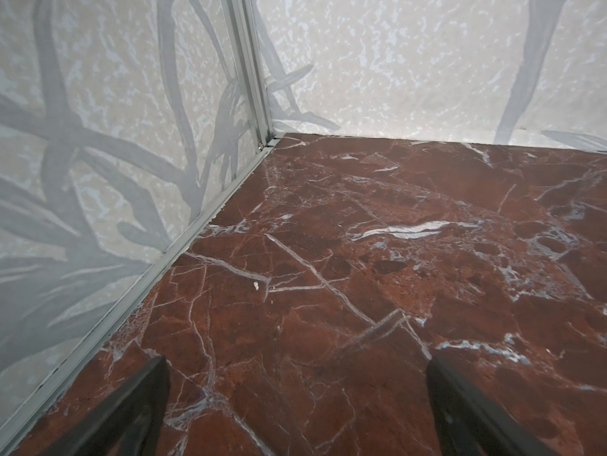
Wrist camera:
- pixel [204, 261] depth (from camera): 26.3 centimeters.
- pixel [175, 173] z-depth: 35.0 centimeters.
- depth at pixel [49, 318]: 24.2 centimeters.
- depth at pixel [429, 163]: 33.9 centimeters.
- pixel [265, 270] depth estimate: 24.6 centimeters.
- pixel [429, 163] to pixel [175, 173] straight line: 34.2 centimeters.
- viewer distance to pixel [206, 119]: 38.6 centimeters.
